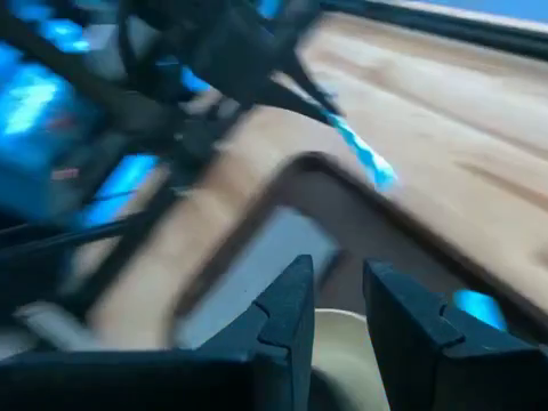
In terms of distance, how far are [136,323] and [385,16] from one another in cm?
63.2

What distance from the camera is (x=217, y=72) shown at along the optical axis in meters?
0.259

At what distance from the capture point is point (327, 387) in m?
0.307

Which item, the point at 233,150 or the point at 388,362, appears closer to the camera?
the point at 388,362

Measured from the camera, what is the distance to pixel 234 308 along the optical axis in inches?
19.76

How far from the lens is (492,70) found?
0.402 metres

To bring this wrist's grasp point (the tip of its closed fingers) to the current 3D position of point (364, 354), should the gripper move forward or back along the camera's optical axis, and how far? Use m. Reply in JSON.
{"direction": "forward", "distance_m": 0.250}

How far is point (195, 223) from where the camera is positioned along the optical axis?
652 mm

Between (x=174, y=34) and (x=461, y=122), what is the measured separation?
0.310 meters

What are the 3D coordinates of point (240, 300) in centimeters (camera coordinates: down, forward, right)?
(12.7, 50.1, -4.4)

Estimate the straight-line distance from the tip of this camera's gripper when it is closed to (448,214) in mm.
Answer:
307

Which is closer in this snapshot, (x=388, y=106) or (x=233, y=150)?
(x=388, y=106)

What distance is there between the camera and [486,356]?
0.144ft

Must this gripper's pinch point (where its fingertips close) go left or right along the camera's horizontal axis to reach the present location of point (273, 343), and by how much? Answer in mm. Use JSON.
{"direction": "left", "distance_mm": 20}

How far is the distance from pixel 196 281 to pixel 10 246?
1.052ft

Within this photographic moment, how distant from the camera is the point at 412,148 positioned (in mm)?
429

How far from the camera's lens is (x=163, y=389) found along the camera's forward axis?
1.50 inches

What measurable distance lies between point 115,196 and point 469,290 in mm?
780

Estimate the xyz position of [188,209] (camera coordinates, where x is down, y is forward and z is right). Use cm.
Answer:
(0.7, 68.5, -15.0)

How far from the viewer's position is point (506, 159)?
353 millimetres

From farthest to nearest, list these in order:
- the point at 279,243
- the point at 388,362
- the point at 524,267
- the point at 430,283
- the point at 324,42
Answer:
the point at 324,42
the point at 279,243
the point at 430,283
the point at 524,267
the point at 388,362

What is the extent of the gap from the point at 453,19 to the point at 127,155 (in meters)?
0.731

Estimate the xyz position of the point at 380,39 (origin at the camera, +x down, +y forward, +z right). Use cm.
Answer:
(-24.7, 54.2, 15.9)

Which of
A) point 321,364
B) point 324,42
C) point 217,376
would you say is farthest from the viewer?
point 324,42

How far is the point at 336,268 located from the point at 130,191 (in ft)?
1.893

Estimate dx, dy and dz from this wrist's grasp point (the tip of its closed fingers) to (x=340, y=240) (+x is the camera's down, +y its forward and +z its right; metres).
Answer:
(0.023, 0.335, 0.060)

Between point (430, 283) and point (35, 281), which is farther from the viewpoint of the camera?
point (35, 281)
